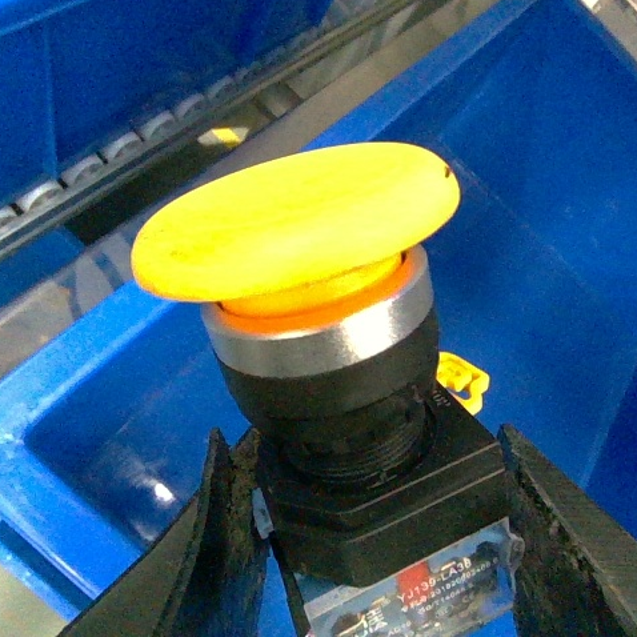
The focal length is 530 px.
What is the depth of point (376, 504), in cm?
7.8
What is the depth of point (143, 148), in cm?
43.6
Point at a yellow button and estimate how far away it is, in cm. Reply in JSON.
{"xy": [284, 224], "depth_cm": 6.4}
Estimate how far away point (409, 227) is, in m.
0.065
